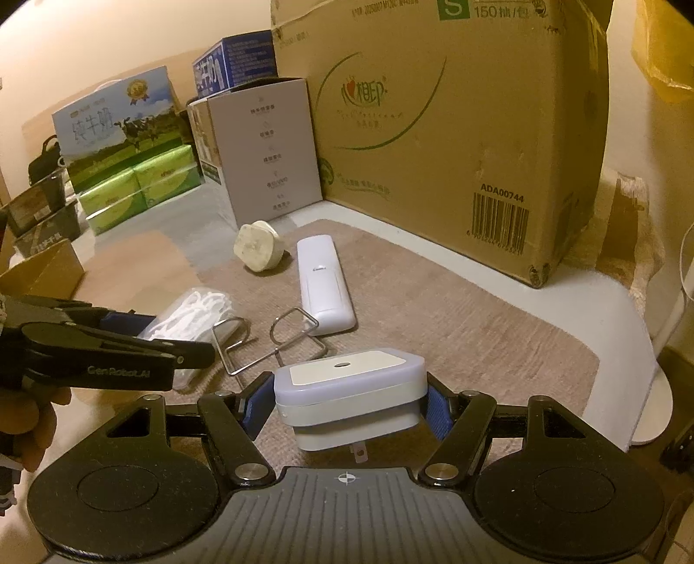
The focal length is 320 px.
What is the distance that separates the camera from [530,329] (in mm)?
218

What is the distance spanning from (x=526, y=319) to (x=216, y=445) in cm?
23.8

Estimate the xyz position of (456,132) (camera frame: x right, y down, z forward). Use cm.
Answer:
(9.3, -14.1, 23.7)

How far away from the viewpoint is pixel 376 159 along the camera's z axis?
33.1 centimetres

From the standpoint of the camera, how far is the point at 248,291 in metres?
0.300

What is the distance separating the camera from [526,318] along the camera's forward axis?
22.8 centimetres

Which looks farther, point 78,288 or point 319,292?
point 78,288

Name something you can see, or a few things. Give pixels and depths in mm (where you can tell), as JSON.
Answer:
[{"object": "white square plug-in night light", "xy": [347, 382], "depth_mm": 105}, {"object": "open cardboard box", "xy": [43, 269]}]

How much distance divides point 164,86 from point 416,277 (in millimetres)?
658

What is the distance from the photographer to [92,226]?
493 millimetres

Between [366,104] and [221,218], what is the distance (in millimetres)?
269

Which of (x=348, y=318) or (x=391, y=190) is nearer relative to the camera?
(x=348, y=318)

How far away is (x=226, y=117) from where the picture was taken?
1.030 ft

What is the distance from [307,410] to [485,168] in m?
0.234

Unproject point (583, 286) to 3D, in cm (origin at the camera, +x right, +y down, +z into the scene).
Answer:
(22.3, -1.3, 24.6)

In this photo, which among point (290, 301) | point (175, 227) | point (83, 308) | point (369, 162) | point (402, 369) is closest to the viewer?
point (402, 369)

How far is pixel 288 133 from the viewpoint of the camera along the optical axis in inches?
14.56

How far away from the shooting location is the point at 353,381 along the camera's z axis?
105 mm
